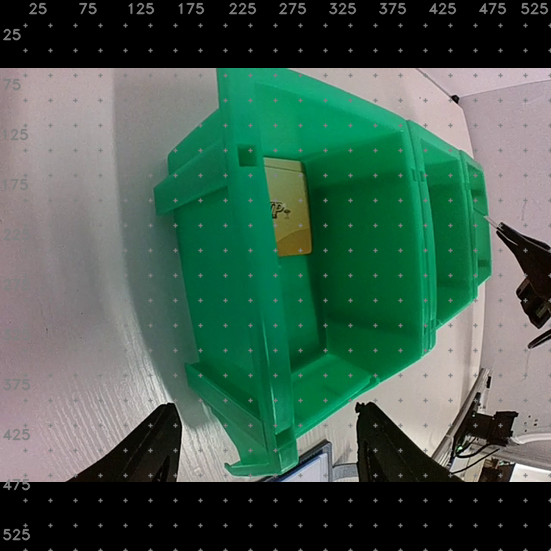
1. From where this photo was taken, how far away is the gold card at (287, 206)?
17.8 centimeters
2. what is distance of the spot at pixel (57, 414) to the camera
10.6 centimeters
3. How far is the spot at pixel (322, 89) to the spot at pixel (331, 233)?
10.6 centimeters
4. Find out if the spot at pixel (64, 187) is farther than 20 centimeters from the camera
no
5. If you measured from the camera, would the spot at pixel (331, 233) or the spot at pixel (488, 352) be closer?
the spot at pixel (331, 233)
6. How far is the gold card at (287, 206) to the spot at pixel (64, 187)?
12.6 centimeters
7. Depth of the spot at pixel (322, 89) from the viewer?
9.6 centimeters
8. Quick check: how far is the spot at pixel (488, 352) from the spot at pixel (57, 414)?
91.0 centimeters
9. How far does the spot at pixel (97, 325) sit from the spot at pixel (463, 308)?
28.6 centimeters
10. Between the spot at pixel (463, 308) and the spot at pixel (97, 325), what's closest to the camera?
the spot at pixel (97, 325)
